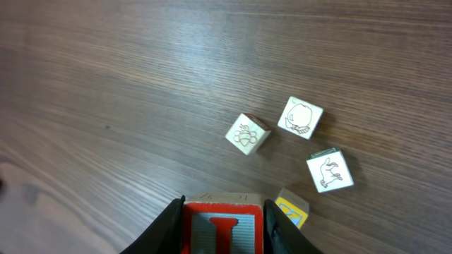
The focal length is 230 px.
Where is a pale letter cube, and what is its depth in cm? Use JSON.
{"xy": [327, 165], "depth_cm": 19.5}
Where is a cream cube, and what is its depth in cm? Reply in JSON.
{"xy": [248, 132], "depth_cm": 22.0}
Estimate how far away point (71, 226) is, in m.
0.377
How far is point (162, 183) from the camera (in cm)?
29.9
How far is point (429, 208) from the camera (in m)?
0.193
